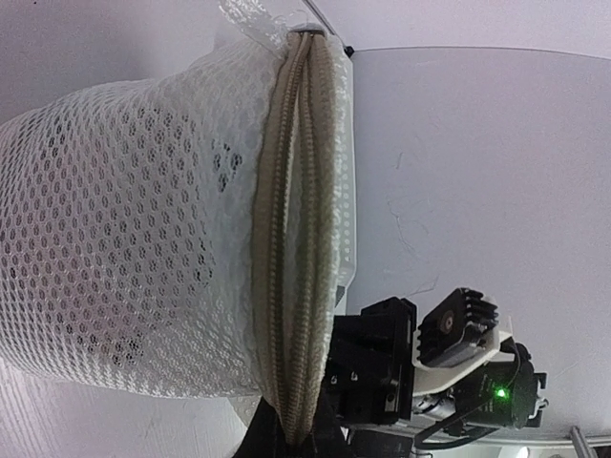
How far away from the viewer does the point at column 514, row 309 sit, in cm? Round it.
I'd estimate 67 cm.

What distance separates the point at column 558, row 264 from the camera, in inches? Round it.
I'd say 24 in.

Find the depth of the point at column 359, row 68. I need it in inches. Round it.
It's about 31 in away.

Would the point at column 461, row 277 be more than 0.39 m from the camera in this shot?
yes

